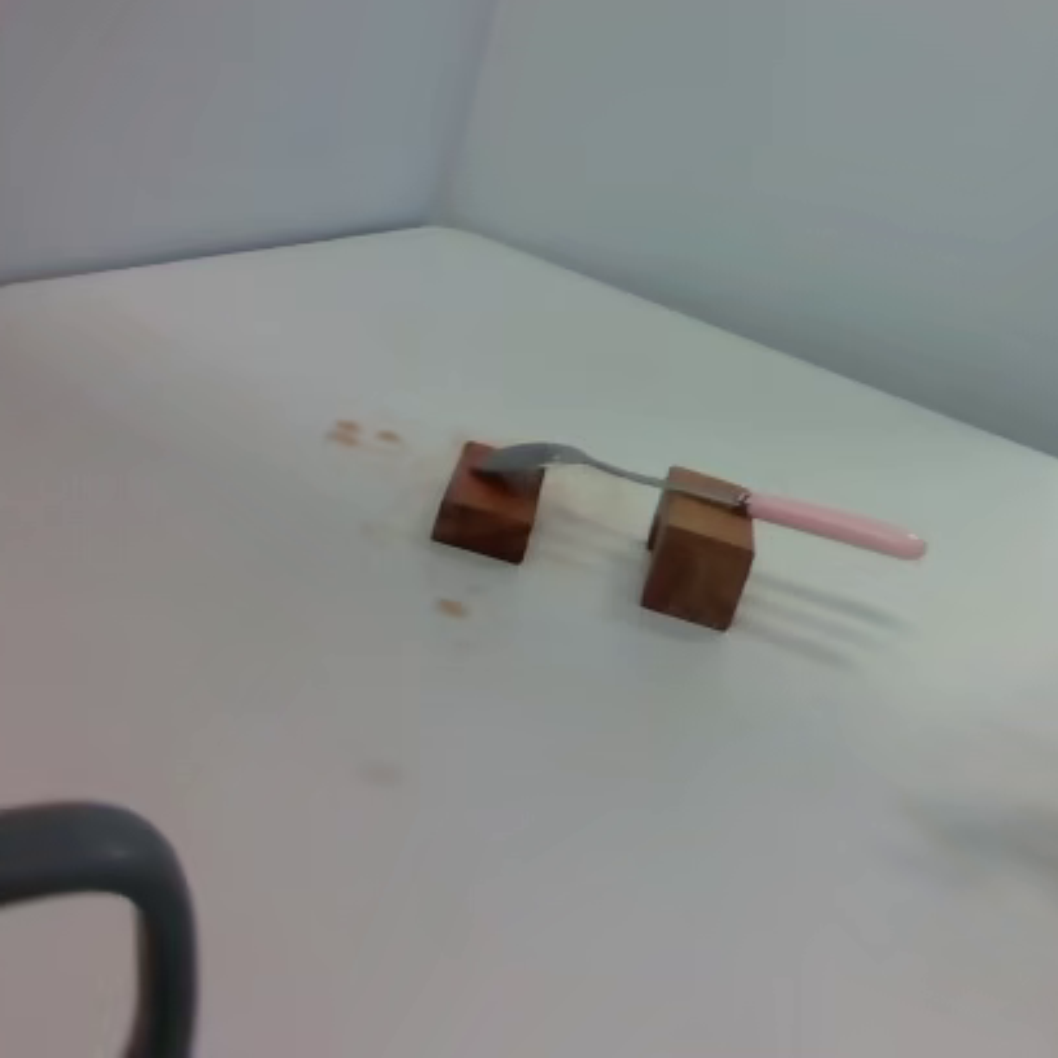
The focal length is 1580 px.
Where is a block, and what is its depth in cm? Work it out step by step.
Location: (488, 514)
Edge pixels: (447, 489), (534, 514)
Apparent span = √((534 - 447)² + (514 - 489)²) = 91 px
Physical span ≈ 2.9 cm
Distance from the camera = focal length · physical span / apparent span = 1580 · 2.9 / 91 = 50.4 cm
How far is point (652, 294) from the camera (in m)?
0.918
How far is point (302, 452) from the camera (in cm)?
53.8
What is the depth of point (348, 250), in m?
0.814
